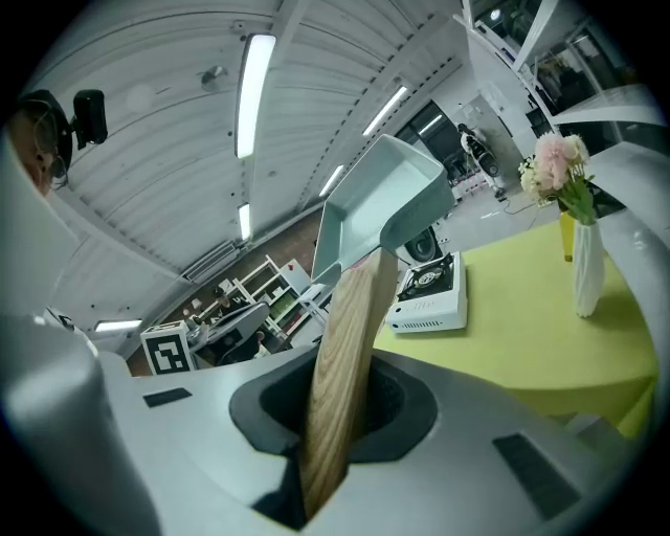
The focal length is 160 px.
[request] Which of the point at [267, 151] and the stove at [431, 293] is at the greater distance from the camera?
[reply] the point at [267, 151]
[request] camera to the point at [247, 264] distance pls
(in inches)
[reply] 157.9 inches
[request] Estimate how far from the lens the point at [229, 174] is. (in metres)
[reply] 1.862 metres
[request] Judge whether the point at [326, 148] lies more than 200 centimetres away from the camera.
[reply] yes
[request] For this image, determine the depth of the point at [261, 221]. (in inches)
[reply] 159.3 inches
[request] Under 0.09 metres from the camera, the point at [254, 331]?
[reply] no
